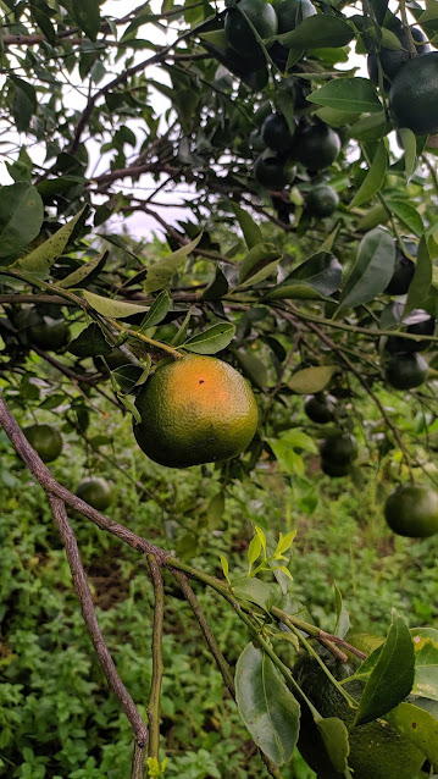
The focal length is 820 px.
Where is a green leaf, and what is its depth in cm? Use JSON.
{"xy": [266, 705], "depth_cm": 40.5}
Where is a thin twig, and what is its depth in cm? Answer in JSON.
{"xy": [93, 619], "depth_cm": 41.6}
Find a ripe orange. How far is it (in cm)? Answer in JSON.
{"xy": [195, 413], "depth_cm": 48.5}
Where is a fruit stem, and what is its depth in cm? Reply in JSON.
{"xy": [144, 338], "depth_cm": 47.7}
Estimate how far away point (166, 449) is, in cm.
49.5
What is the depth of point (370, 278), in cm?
59.9
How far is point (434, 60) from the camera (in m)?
0.490
